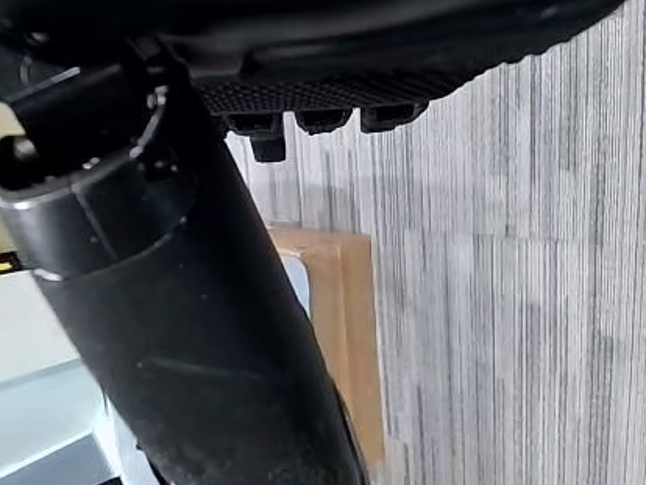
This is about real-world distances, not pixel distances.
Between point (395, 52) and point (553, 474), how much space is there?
863mm

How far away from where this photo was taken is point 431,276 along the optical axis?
0.860 metres

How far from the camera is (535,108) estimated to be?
2.207ft

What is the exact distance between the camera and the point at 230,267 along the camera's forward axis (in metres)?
0.065

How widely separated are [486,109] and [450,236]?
0.207 metres

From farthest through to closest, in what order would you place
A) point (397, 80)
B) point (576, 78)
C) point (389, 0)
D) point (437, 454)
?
point (437, 454) → point (576, 78) → point (397, 80) → point (389, 0)

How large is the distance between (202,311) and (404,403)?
975mm

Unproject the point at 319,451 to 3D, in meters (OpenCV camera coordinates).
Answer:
(-0.001, 0.035, 0.080)

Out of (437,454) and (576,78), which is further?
(437,454)

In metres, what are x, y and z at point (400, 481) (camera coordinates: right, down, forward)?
(0.157, 0.502, 1.027)

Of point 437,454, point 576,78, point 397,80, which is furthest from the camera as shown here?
point 437,454

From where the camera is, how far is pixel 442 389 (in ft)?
2.926

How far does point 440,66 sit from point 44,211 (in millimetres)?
56

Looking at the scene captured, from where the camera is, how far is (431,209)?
2.726ft

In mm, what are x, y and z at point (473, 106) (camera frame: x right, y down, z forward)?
(221, -203, 737)

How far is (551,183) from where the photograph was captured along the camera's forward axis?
68.1 centimetres

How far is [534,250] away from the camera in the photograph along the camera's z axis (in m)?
0.716

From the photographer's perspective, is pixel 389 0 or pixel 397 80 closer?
pixel 389 0

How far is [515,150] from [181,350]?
718mm

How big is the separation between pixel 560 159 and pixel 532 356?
291mm

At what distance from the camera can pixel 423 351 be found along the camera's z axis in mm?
910

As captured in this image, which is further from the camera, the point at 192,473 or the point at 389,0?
the point at 192,473

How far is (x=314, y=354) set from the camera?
80mm
